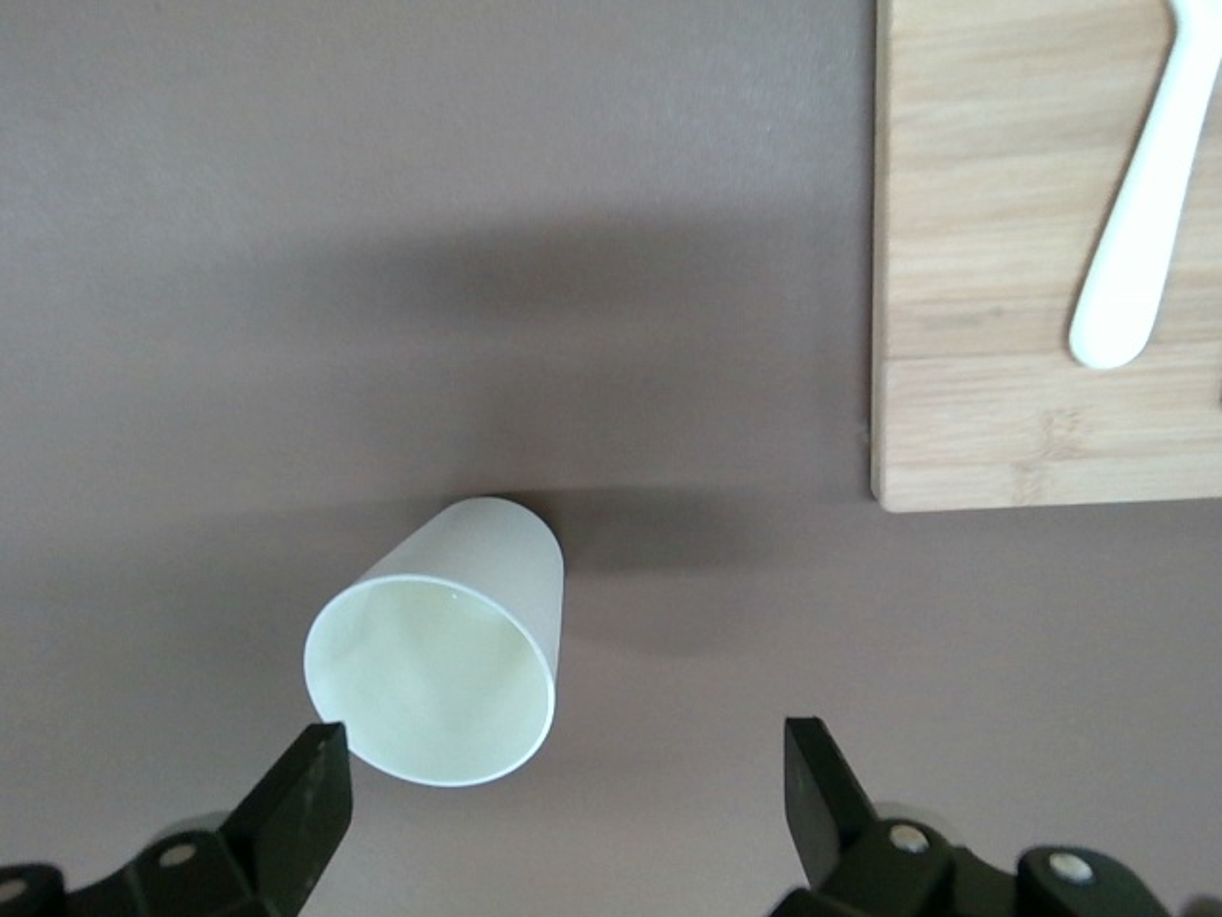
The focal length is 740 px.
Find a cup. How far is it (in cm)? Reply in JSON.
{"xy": [434, 654], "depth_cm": 26.8}
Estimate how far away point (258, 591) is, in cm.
30.7
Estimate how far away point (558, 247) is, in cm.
24.8
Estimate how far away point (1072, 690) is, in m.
0.289
